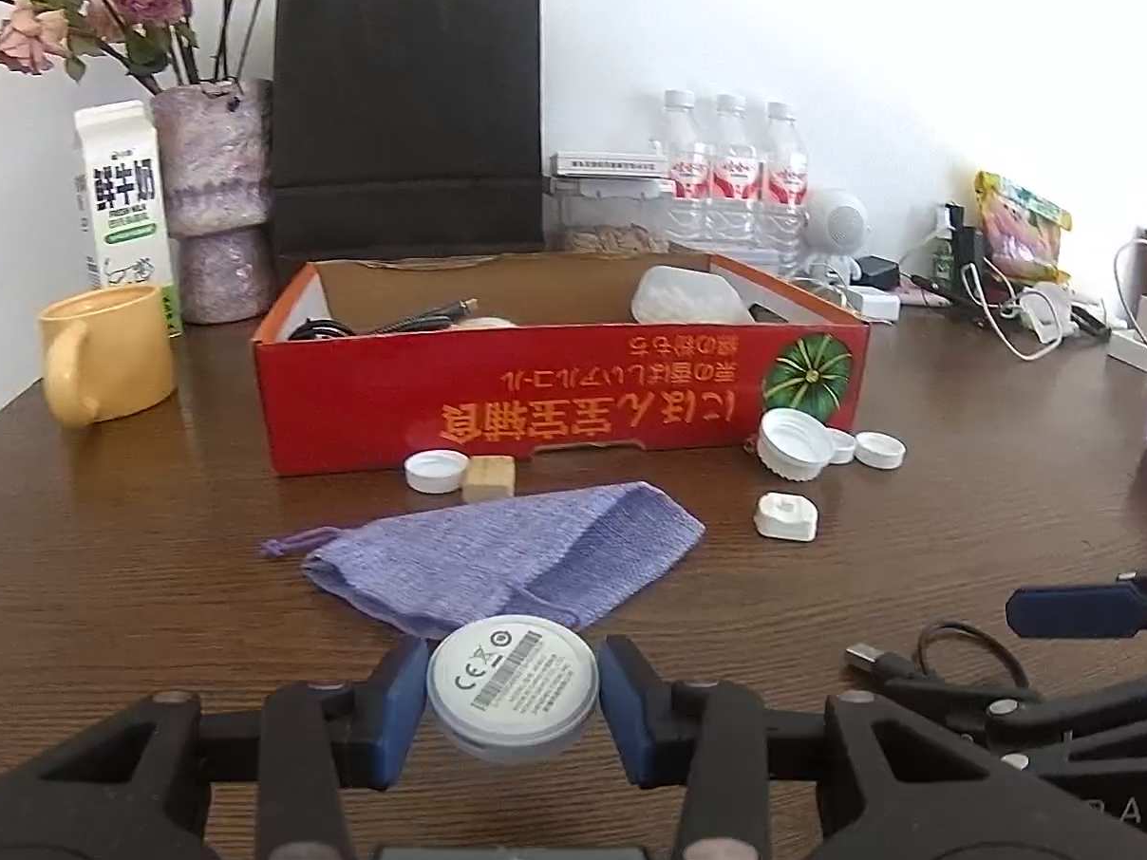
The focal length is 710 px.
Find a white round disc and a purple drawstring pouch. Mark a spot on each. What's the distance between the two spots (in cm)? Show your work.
White round disc: pixel (514, 688), depth ≈ 13.2 cm
Purple drawstring pouch: pixel (509, 552), depth ≈ 24.4 cm
Difference across the image ≈ 1.5 cm
Depth difference = 24.4 - 13.2 = 11.2 cm
Straight-line distance = sqrt(difference across the image^2 + depth difference^2) = sqrt(1.5^2 + 11.2^2) = 11.3 cm
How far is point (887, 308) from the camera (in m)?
0.664
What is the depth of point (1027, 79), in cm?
70.1
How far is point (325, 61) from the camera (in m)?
0.559
